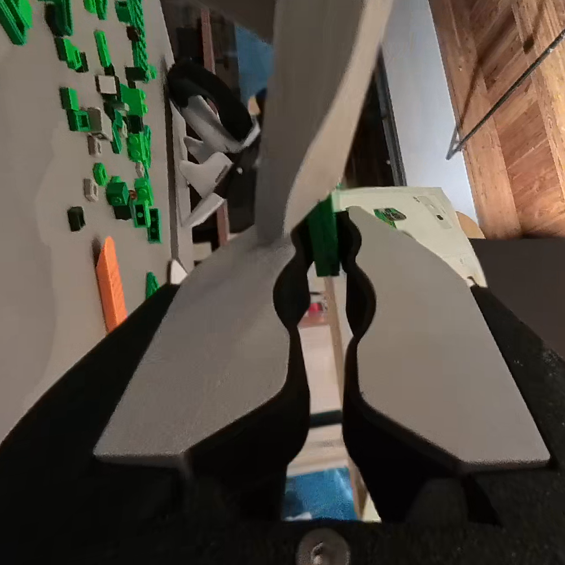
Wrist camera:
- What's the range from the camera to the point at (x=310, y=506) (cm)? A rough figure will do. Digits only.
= 386
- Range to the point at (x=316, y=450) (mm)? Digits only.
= 3788
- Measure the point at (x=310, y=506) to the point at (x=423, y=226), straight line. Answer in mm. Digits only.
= 3847
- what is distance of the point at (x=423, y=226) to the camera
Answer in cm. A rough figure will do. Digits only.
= 49
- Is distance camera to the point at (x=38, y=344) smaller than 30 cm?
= yes
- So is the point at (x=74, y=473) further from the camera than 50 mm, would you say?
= yes
